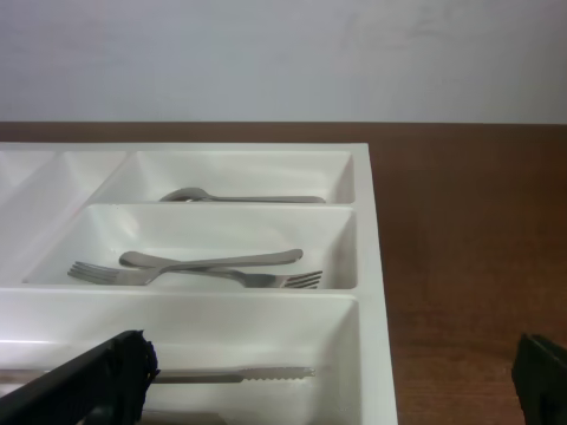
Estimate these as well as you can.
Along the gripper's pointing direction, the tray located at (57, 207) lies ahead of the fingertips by 11 inches.
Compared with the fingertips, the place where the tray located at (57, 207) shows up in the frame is higher.
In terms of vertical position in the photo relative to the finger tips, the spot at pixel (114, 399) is further down.
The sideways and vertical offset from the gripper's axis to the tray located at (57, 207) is 11 inches left and 4 inches down.
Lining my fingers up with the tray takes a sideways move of 11 inches left.
